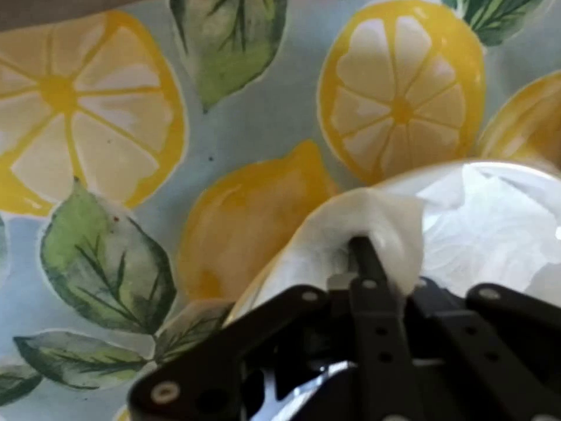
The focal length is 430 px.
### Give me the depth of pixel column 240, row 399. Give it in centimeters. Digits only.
8.8

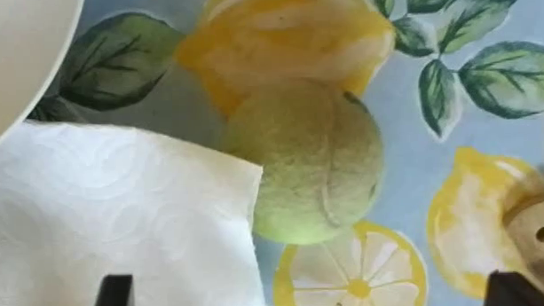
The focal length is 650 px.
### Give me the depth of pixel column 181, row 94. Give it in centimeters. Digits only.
29.1

